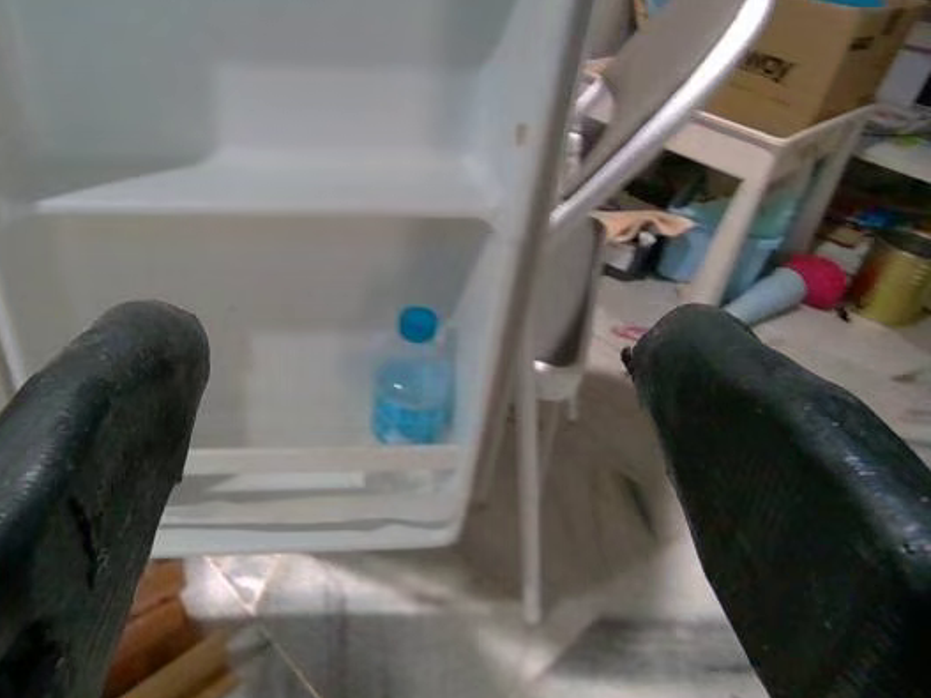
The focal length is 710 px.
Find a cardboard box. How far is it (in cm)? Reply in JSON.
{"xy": [834, 69], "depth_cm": 127.5}
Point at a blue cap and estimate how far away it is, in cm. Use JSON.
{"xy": [419, 318], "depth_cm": 54.1}
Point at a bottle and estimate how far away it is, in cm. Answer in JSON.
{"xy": [414, 375], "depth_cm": 55.8}
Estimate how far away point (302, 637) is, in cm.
86.4
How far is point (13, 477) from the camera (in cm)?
5.9
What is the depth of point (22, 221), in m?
0.438
